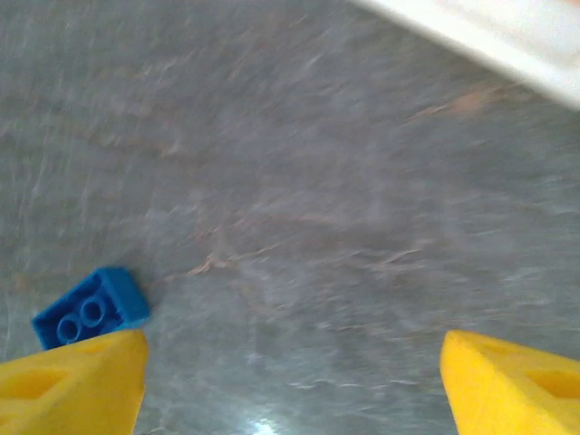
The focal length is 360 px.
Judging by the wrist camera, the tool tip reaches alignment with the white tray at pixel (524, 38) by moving up.
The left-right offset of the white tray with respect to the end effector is 9 centimetres to the right.
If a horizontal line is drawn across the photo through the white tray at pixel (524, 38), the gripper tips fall below it.
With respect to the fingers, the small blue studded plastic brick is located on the left.
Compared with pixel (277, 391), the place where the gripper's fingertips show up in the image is higher.
